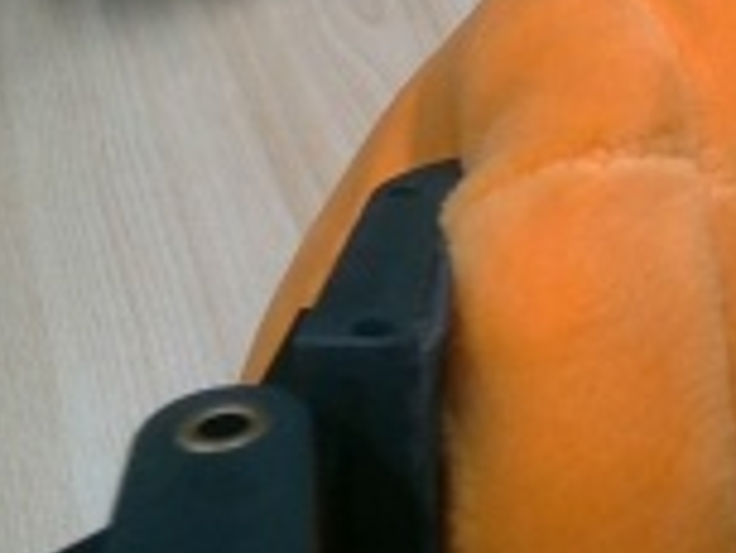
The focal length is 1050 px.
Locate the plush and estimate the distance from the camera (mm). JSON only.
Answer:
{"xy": [675, 74], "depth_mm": 84}

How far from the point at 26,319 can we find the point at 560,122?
0.202m

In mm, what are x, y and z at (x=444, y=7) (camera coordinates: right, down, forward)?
(22, -78, 302)

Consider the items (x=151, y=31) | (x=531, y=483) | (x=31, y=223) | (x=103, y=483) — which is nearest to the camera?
(x=531, y=483)

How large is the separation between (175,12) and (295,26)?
0.040 meters

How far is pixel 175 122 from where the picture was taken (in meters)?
0.296

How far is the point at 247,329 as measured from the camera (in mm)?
247

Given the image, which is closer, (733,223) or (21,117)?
(733,223)

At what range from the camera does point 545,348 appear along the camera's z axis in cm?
7.8

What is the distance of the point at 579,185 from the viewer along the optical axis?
0.268ft

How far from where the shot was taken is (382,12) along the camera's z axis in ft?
1.008

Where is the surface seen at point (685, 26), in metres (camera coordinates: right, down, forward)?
(0.028, -0.022, 0.087)

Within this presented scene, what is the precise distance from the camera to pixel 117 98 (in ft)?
1.005

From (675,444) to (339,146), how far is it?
21.1 cm

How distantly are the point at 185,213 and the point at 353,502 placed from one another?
204 millimetres

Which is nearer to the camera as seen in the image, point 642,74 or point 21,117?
point 642,74

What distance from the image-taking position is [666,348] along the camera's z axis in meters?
0.074

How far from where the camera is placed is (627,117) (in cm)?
8.3
